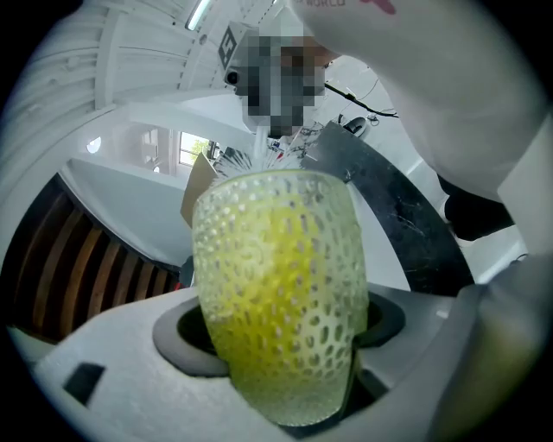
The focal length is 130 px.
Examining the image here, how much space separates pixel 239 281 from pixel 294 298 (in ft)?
0.068

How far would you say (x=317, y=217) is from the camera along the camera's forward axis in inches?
1.87

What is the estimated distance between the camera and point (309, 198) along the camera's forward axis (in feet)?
0.158

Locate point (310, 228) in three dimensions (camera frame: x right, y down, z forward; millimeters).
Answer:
(11, 4, 46)

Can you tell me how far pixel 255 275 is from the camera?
0.044 m

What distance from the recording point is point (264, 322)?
4.1cm

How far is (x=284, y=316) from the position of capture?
0.132 feet

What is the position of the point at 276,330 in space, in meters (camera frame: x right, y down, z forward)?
(-0.001, 0.042, 0.039)

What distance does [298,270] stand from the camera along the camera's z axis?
43 mm

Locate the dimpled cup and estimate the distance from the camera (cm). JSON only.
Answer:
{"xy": [276, 293], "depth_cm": 4.2}

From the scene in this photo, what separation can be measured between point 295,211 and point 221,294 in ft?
0.148

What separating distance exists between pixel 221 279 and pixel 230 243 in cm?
1.5

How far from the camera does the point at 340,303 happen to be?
43mm

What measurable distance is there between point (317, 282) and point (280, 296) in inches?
0.56

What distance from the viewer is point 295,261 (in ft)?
0.144
